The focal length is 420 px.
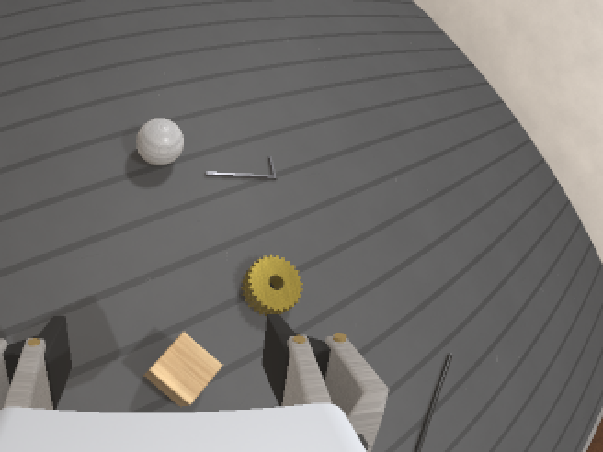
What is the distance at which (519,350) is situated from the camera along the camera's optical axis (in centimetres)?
44.3

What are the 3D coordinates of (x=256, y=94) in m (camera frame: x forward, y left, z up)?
(0.429, 0.044, 0.140)

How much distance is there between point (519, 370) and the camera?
43.0 cm

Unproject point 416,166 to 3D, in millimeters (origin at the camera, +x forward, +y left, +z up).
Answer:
(491, -141, 71)

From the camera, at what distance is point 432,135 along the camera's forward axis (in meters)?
0.542

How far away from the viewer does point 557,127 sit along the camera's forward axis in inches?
25.96

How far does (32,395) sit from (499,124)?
748 mm

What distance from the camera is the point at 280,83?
1.490 ft

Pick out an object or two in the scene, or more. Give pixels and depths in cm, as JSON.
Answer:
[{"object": "gear", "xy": [278, 278], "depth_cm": 32.4}, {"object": "ball", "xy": [160, 142], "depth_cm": 30.7}, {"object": "hex key", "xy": [243, 175], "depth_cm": 36.7}, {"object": "block", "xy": [182, 370], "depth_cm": 24.1}]

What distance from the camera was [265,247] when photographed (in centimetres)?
34.8

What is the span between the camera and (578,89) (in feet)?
1.978

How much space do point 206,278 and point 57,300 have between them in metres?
0.114

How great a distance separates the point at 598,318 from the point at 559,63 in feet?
1.383

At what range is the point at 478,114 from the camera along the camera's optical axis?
641 millimetres
